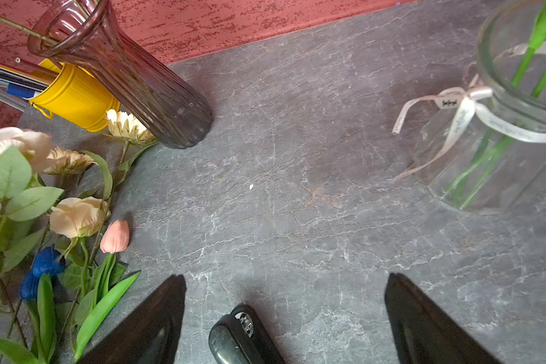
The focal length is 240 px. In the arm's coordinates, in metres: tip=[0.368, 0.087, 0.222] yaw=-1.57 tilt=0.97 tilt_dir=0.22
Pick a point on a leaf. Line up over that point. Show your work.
Leaf: at (33, 201)
Where the gripper would land: (337, 289)
Gap right in the picture ~ -0.388 m
Gap up in the picture ~ 0.092 m
Picture right, in the arm's axes = (cos(yaw), sin(yaw)) = (cos(-1.57), sin(-1.57)) = (0.001, -1.000)
Picture up, in the arm's axes = (-sin(yaw), cos(yaw)) = (1.000, 0.001)
Move = gap right * picture right + gap up * picture up = -0.388 * (0.001, -1.000) + 0.092 * (1.000, 0.001) = (0.092, 0.388) m
New position = tip + move = (0.368, 0.087) + (0.092, 0.388) = (0.460, 0.475) m
Distance to move = sqrt(0.092**2 + 0.388**2) = 0.399 m
Lined up already (within 0.02 m)? 0.399 >= 0.02, so no
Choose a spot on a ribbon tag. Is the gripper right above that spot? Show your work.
Ribbon tag: at (454, 97)
Where the gripper would land: (337, 289)
Gap right in the picture ~ 0.116 m
Gap up in the picture ~ 0.127 m
Picture right, in the arm's axes = (cos(yaw), sin(yaw)) = (cos(-1.57), sin(-1.57)) = (0.001, -1.000)
Picture up, in the arm's axes = (-sin(yaw), cos(yaw)) = (1.000, 0.001)
Move = gap right * picture right + gap up * picture up = 0.116 * (0.001, -1.000) + 0.127 * (1.000, 0.001) = (0.127, -0.116) m
New position = tip + move = (0.368, 0.087) + (0.127, -0.116) = (0.495, -0.029) m
Distance to move = sqrt(0.127**2 + (-0.116)**2) = 0.172 m
Lined up (within 0.02 m)? 0.172 >= 0.02, so no
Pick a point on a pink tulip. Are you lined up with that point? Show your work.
Pink tulip: at (116, 237)
Where the gripper would land: (337, 289)
Gap right in the picture ~ -0.310 m
Gap up in the picture ~ 0.057 m
Picture right, in the arm's axes = (cos(yaw), sin(yaw)) = (cos(-1.57), sin(-1.57)) = (0.001, -1.000)
Picture up, in the arm's axes = (-sin(yaw), cos(yaw)) = (1.000, 0.001)
Move = gap right * picture right + gap up * picture up = -0.310 * (0.001, -1.000) + 0.057 * (1.000, 0.001) = (0.057, 0.310) m
New position = tip + move = (0.368, 0.087) + (0.057, 0.310) = (0.425, 0.397) m
Distance to move = sqrt(0.057**2 + 0.310**2) = 0.315 m
Lined up (within 0.02 m)? 0.315 >= 0.02, so no
